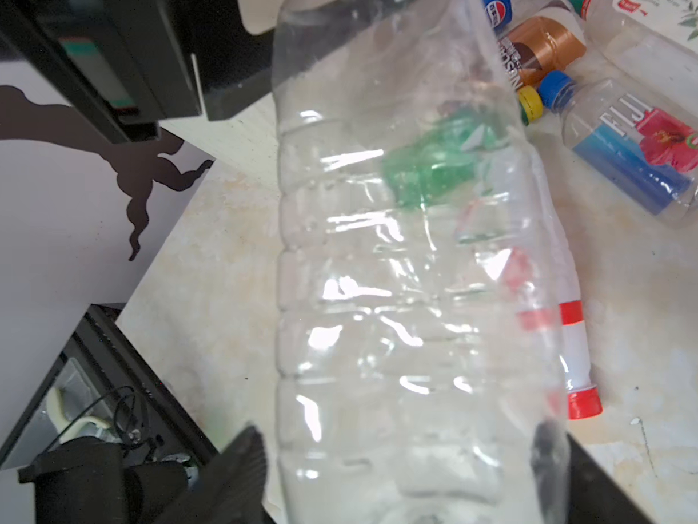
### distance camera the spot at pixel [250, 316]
473 millimetres

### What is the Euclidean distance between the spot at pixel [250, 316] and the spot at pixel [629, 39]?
460 millimetres

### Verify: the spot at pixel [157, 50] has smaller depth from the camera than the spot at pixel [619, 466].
Yes

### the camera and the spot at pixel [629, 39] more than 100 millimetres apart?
Yes

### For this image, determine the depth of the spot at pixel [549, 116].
353 millimetres

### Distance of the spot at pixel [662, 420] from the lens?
257 millimetres

